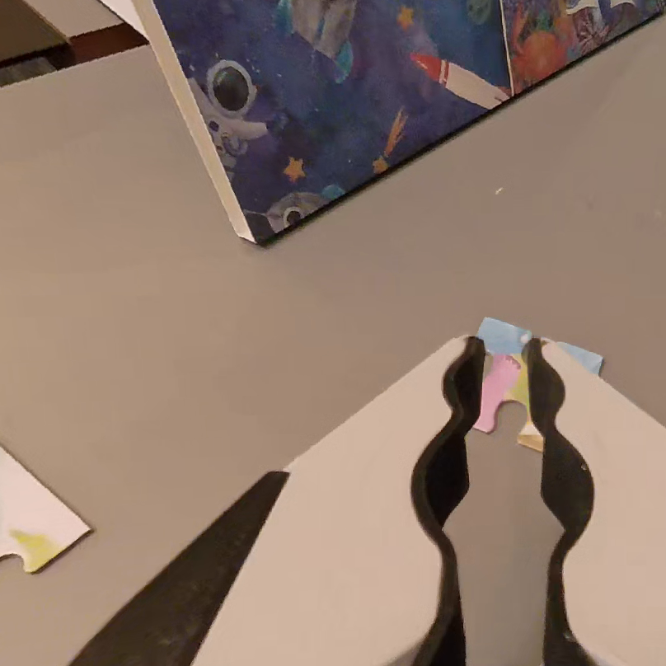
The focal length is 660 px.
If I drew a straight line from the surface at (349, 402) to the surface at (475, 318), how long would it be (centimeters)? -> roughly 5.6 cm
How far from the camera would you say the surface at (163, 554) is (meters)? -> The surface at (163, 554) sits about 0.191 m away.
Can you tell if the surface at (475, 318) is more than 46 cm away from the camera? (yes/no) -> No
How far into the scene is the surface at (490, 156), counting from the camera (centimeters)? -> I'd estimate 29.7 cm.
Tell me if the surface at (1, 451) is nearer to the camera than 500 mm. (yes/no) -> Yes
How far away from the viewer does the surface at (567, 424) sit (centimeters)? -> Roughly 9.9 cm from the viewpoint.
